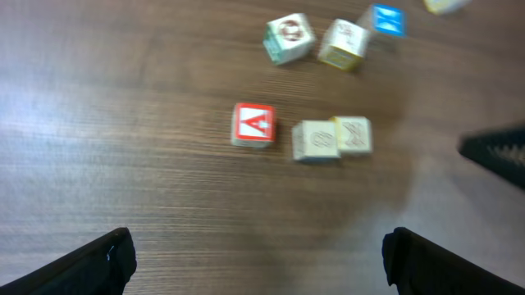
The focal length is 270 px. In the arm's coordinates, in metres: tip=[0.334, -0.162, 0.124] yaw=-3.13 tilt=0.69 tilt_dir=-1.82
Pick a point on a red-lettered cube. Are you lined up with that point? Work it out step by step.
Red-lettered cube: at (252, 124)
Spot straight below the gripper: (229, 219)
Gap right in the image ≈ 0.013 m
Gap up in the image ≈ 0.075 m
Image right, in the arm's axes = (cos(yaw), sin(yaw)) = (cos(-3.13), sin(-3.13)) = (-1.000, -0.012)
Image up, in the arm's axes = (-sin(yaw), cos(yaw)) = (0.012, -1.000)
Move = gap right × image right + gap up × image up = 0.013 × (-1.000, -0.012) + 0.075 × (0.012, -1.000) = (-0.012, -0.075) m
New position = tip + move = (0.334, -0.162) + (-0.012, -0.075) = (0.322, -0.237) m
Distance to move = √((-0.012)² + (-0.075)²) = 0.076 m
Lined up (within 0.02 m)? 0.076 ≥ 0.02, so no
